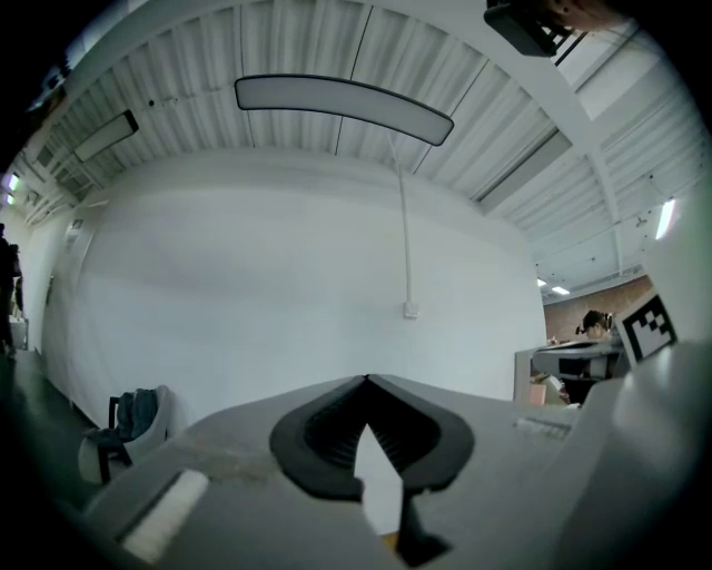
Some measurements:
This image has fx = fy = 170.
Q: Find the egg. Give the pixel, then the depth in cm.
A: Not in the image
Q: Work out how far the small wall box @ (411, 312) is from the camera's viewpoint. Measure in cm.
A: 90.8
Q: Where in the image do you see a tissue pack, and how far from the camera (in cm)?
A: Tissue pack not visible
Q: Can you measure pixel (240, 185) to pixel (393, 141)? Measure in cm.
A: 112.3
Q: Locate the plain white wall with one point.
A: (245, 288)
